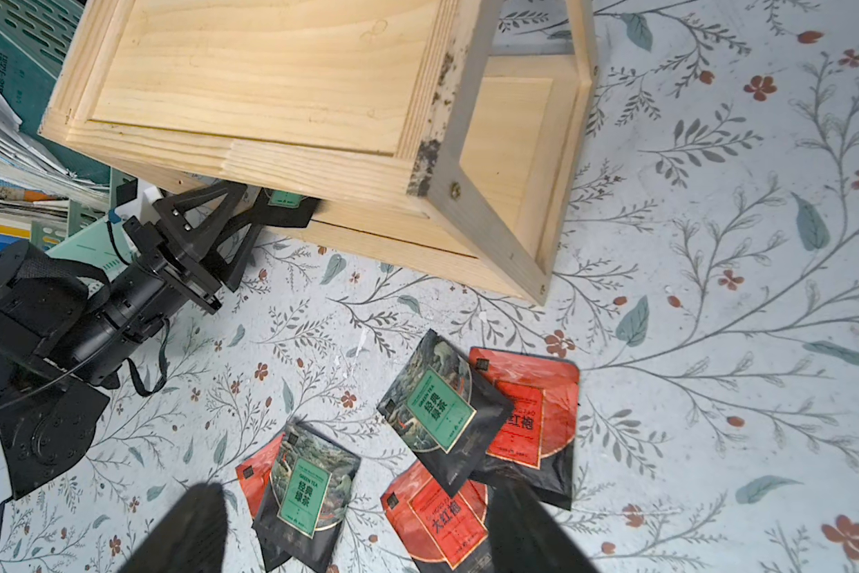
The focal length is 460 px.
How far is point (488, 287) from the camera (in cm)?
36.2
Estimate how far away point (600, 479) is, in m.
0.304
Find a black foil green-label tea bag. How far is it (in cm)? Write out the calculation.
Position in the image: (444, 405)
Endpoints: (401, 372), (484, 452)
Span in pixels = √((484 - 401)² + (452 - 372)²) = 115 px
Physical span ≈ 8.5 cm
Depth = focal length × physical span / span in pixels = 460 × 8.5 / 115 = 34.0 cm
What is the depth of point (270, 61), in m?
0.243
